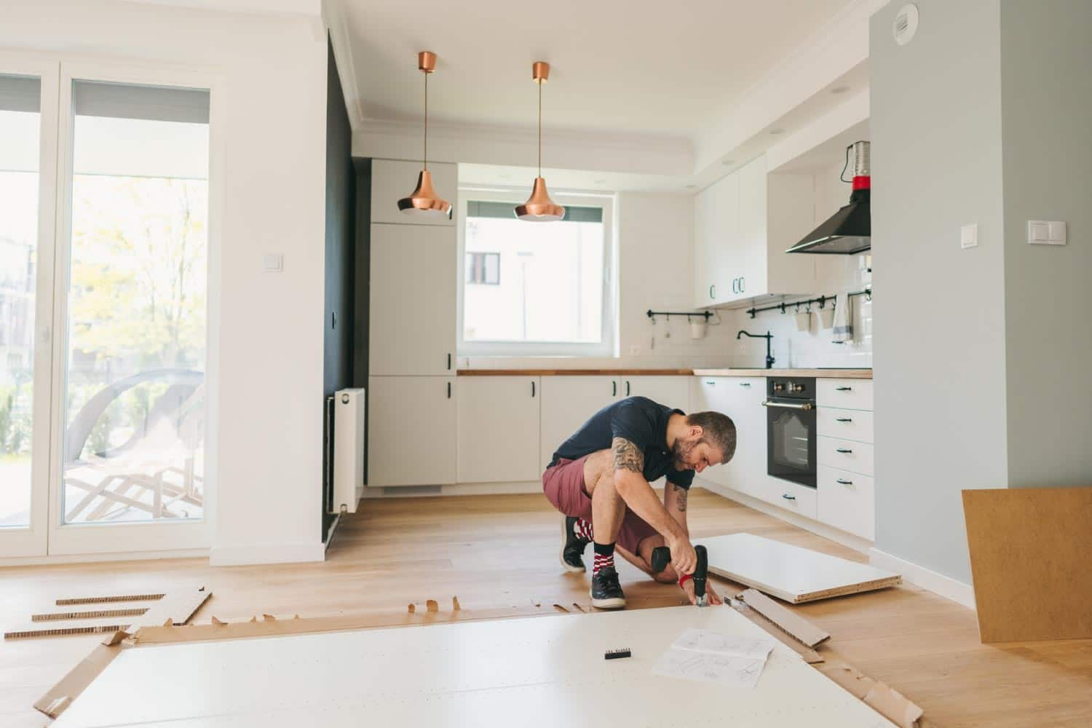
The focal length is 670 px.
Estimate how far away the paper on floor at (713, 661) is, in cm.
183.9
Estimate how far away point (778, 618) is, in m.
2.19
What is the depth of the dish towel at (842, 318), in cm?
418.0
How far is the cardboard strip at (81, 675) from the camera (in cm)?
173.7
